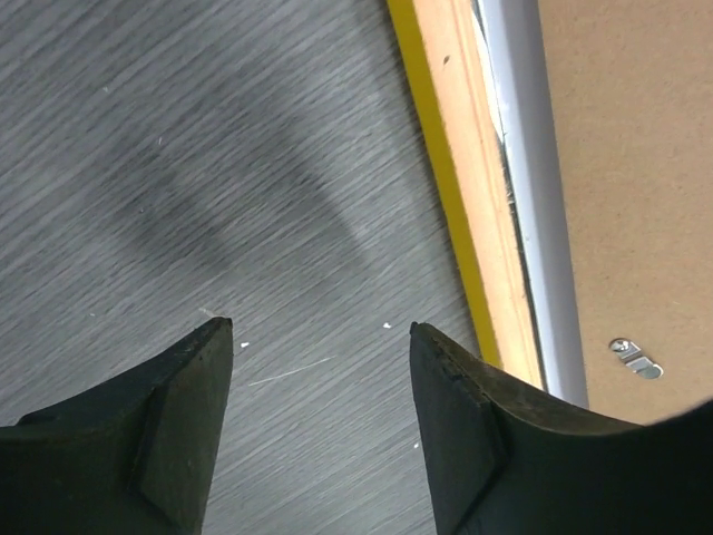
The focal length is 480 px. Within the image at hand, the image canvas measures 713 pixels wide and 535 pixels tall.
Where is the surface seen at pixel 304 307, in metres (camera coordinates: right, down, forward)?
(-0.019, 0.015, 0.179)

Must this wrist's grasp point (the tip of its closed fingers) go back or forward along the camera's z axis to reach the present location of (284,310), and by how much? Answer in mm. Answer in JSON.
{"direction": "forward", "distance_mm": 28}

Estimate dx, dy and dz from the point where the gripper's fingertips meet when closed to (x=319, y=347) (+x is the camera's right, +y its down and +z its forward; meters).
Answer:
(-0.003, 0.012, 0.040)

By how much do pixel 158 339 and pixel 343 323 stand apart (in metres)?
0.07

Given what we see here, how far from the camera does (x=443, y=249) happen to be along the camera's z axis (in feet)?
0.60

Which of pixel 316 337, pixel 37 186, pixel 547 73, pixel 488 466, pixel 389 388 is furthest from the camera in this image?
pixel 389 388

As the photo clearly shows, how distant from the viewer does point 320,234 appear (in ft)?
0.55

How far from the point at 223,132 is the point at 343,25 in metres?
0.05

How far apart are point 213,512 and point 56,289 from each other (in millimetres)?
127

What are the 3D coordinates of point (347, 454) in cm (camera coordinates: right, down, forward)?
(-0.5, 8.6, 22.0)

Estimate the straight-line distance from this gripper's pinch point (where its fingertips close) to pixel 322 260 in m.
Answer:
0.03

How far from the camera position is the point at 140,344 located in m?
0.17

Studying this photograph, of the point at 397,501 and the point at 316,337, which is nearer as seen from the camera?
the point at 316,337

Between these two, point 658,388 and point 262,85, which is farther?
point 658,388

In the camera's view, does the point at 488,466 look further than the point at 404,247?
No

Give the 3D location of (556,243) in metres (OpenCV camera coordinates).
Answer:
(0.077, -0.009, 0.192)

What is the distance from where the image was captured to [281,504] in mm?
224

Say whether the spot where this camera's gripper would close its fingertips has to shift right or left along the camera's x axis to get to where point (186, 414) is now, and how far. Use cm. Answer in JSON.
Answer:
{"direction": "left", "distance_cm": 2.4}

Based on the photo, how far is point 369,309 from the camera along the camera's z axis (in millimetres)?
187

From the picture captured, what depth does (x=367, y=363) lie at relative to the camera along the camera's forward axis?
0.20 meters

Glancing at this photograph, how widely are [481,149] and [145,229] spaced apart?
0.11 m

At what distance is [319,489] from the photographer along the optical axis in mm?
226

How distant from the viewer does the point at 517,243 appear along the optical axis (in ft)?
0.59

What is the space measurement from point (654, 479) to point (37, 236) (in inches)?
6.35

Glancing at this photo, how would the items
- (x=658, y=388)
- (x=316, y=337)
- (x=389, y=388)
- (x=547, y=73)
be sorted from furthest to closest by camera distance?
(x=658, y=388)
(x=389, y=388)
(x=316, y=337)
(x=547, y=73)

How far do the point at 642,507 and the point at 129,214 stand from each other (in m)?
0.14

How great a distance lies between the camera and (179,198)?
149 mm
